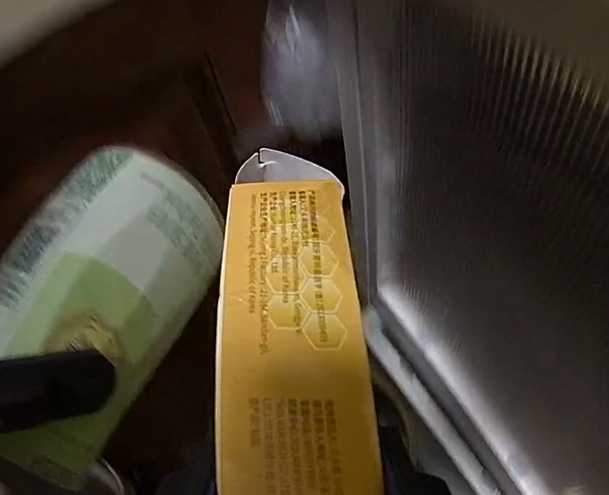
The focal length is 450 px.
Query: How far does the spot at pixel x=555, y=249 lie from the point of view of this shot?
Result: I'd say 6.0 inches.
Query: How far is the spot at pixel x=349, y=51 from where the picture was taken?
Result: Maybe 7.6 inches.
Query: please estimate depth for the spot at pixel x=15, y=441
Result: Looks like 3.3 inches.
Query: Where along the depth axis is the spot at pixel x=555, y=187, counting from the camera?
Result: Roughly 5.3 inches.
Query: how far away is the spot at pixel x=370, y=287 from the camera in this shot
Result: The depth is 14.5 inches.
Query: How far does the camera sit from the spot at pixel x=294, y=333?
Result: Looks like 4.4 inches.
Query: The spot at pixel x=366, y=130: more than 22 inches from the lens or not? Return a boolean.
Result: False
